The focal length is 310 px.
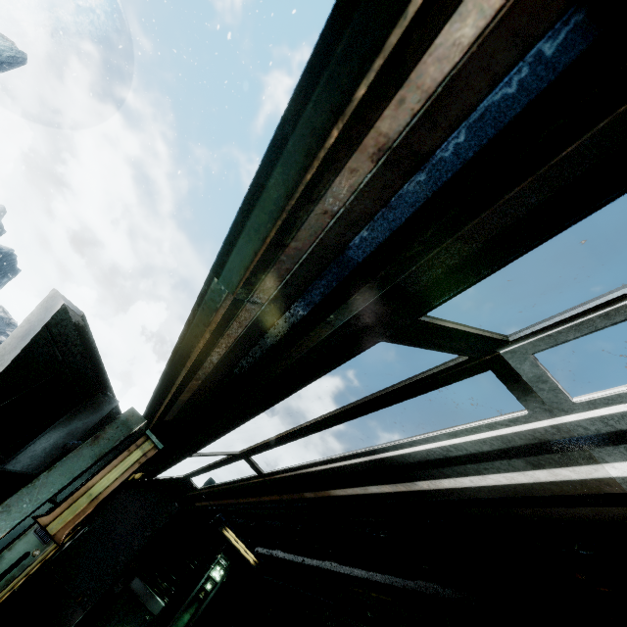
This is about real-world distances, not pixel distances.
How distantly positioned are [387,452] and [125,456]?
1747 millimetres

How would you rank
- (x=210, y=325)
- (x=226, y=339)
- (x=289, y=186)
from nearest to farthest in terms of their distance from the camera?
(x=289, y=186) → (x=210, y=325) → (x=226, y=339)

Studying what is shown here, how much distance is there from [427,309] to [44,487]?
2286 millimetres

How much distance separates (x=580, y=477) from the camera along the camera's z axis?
1.57m

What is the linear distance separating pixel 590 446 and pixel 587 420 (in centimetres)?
16

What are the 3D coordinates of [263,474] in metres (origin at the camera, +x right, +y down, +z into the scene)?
(-0.65, 2.08, 4.05)

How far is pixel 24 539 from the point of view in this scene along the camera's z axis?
1567 millimetres

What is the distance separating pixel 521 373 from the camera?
147 cm

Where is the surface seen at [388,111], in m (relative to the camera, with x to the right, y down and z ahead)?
(0.11, -0.30, 0.47)

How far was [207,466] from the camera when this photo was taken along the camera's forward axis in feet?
17.1

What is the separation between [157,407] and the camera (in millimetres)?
1858

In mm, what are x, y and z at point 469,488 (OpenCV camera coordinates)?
(1023, 1145, 2053)

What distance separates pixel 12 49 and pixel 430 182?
82.1 meters

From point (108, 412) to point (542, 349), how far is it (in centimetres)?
303

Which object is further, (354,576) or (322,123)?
(354,576)

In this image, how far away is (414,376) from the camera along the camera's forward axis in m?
1.78

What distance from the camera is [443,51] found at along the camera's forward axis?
0.41 meters

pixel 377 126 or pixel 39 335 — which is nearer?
pixel 377 126

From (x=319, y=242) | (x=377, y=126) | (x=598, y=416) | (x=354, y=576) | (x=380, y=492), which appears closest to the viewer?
(x=377, y=126)

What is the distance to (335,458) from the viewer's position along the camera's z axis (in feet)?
9.25

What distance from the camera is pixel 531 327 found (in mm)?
1304

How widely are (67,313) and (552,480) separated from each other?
2.85 metres

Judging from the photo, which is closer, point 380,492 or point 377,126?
point 377,126
